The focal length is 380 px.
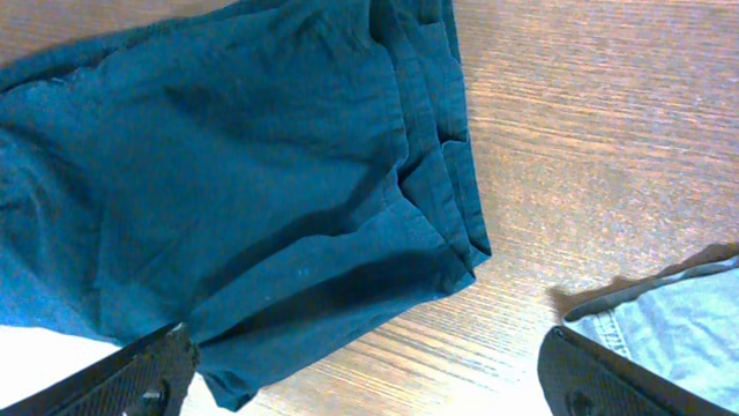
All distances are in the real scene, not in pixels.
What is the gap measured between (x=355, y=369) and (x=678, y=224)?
9.30 inches

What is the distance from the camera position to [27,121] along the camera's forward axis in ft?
1.160

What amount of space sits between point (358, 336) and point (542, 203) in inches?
6.29

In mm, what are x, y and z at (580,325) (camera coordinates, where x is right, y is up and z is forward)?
(138, -76, 240)

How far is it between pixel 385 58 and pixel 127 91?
22.8 centimetres

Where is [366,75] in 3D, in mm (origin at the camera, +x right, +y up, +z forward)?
(0, 98, 278)

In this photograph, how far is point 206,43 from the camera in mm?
306

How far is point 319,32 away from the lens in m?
0.287

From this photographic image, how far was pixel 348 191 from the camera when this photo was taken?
0.276 metres

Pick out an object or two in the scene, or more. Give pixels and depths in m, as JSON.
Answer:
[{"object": "shorts", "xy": [231, 173], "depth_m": 0.300}]

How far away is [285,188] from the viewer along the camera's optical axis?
28.8cm

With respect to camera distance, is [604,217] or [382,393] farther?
[382,393]

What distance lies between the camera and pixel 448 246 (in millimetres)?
260

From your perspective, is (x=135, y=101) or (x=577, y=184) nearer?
(x=577, y=184)

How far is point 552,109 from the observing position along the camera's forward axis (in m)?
0.251

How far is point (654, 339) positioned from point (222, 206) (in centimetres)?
31.3

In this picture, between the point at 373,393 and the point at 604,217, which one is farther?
the point at 373,393

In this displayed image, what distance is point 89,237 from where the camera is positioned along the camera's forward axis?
0.331m
